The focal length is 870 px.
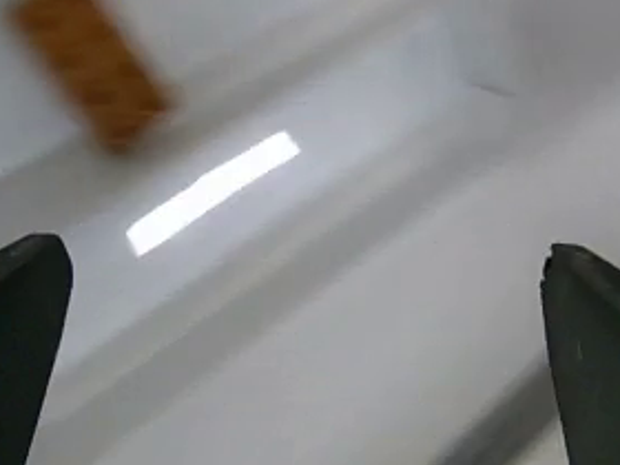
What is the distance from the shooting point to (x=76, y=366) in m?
0.34

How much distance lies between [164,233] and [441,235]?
15.9 centimetres

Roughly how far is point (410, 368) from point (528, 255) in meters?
0.10

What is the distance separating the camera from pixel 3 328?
0.12 meters

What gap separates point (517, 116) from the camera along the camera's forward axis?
39.9 cm

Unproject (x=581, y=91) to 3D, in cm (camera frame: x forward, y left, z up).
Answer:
(48.3, -15.3, 8.0)

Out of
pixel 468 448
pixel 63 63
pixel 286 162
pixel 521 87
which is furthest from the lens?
pixel 468 448

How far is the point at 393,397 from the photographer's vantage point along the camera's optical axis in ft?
1.48

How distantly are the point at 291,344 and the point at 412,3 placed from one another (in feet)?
0.54

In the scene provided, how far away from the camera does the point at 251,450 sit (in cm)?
40.3

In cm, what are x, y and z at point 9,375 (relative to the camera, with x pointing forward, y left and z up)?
(12.9, 4.3, -2.0)

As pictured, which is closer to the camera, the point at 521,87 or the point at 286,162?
the point at 286,162

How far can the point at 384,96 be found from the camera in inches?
15.43

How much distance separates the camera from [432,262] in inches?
17.48

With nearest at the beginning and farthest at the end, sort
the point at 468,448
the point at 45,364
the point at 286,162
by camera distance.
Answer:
the point at 45,364
the point at 286,162
the point at 468,448

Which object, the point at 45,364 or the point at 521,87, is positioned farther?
the point at 521,87

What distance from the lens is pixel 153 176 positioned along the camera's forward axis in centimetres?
33.3

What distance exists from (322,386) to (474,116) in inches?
5.87

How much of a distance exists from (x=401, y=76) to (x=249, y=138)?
0.279ft

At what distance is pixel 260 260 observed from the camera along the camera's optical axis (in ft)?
1.23

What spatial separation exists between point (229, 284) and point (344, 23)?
12.1cm

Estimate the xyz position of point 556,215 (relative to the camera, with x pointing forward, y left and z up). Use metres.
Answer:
(0.496, -0.141, 0.010)

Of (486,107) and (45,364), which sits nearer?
(45,364)
